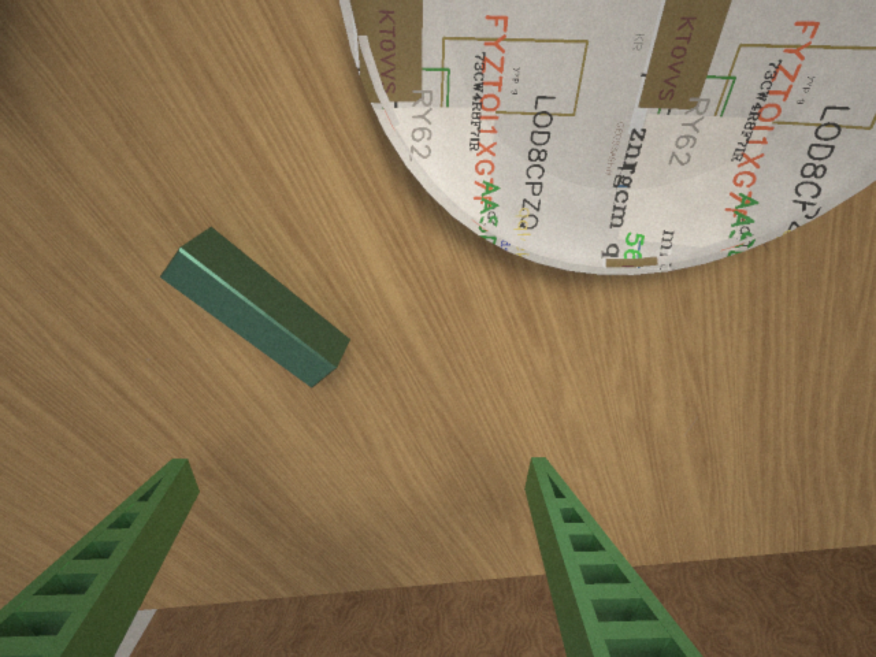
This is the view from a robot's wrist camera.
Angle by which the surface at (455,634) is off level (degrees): 90
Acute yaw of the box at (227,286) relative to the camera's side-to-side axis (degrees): 46
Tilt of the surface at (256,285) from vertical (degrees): 0
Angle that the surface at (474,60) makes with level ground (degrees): 0
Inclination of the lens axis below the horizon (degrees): 55
